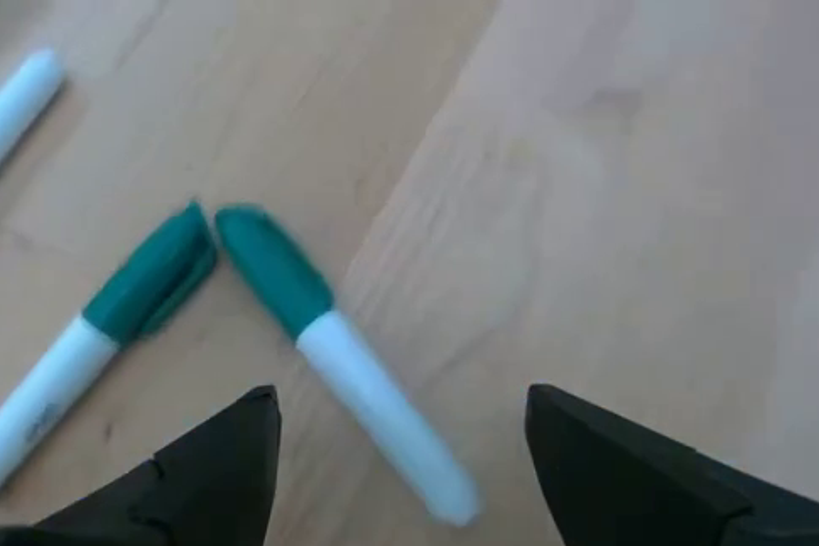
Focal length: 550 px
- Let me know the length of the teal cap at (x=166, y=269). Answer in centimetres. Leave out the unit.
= 3.6
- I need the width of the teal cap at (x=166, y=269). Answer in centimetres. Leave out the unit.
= 1.6
